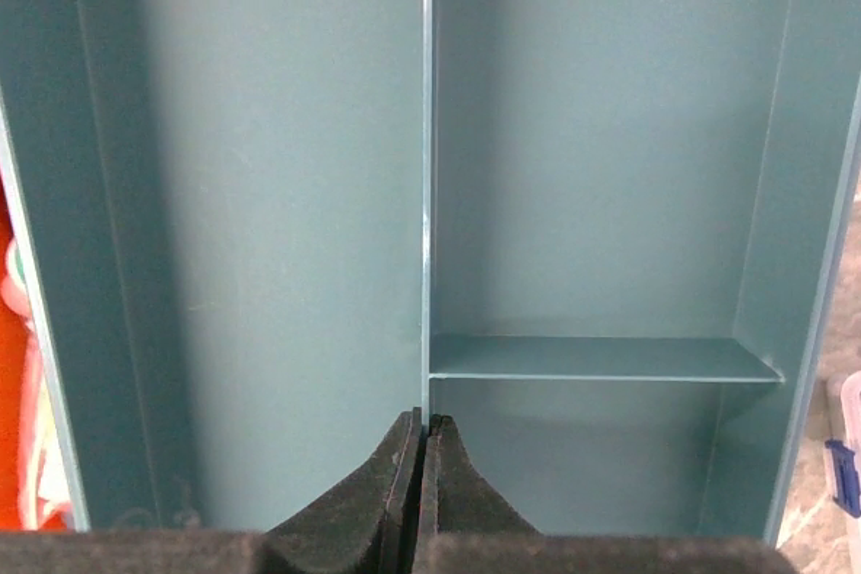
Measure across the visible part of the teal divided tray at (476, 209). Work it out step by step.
True span ~ 15.1 cm
Opposite edges: (26, 269), (835, 269)
Span in the image = 835 - 26 = 809 px
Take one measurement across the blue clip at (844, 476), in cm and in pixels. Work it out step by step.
True span ~ 2.9 cm
Opposite edges: (839, 441), (850, 514)
Span in the image = sqrt((850 - 839)**2 + (514 - 441)**2) = 74 px
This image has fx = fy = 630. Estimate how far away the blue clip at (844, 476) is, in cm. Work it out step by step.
Distance = focal length * true span / span in the image = 630 * 2.9 / 74 = 24.7 cm
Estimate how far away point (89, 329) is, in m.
0.13
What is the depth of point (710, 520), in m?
0.16
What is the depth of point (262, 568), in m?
0.03
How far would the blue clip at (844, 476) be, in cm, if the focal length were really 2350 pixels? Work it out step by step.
Distance = focal length * true span / span in the image = 2350 * 2.9 / 74 = 92.1 cm
